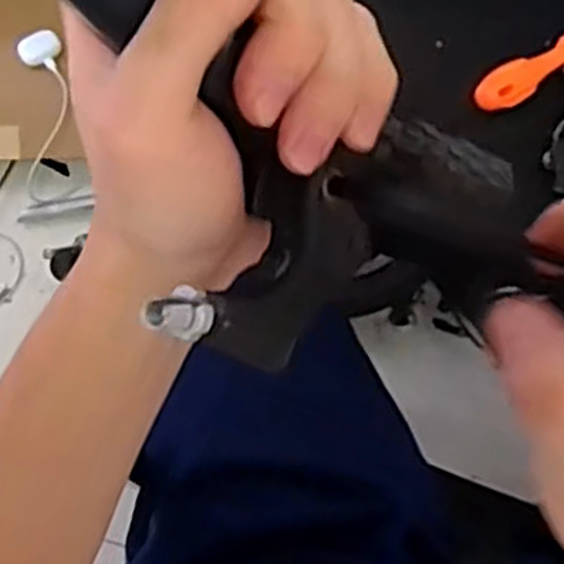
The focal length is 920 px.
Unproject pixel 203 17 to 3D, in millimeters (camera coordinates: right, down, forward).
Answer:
(-18, -60, 209)

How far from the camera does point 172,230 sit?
24.2 centimetres

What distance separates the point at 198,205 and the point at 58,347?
0.075 m

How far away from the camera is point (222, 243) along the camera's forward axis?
26.1 centimetres

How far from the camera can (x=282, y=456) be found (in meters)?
0.535

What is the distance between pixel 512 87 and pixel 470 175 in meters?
0.499

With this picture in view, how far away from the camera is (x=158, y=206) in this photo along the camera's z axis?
9.19 inches

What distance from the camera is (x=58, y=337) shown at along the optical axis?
11.08 inches

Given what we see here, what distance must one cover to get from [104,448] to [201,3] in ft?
0.531

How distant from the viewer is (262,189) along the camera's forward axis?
26.9cm

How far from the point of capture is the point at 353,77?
241mm

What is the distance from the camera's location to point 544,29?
83.3 cm

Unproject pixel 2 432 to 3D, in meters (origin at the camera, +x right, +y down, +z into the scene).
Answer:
(-0.095, 0.051, 0.306)

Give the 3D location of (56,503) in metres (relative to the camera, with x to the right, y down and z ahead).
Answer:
(-0.078, 0.076, 0.312)

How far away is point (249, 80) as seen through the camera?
228mm
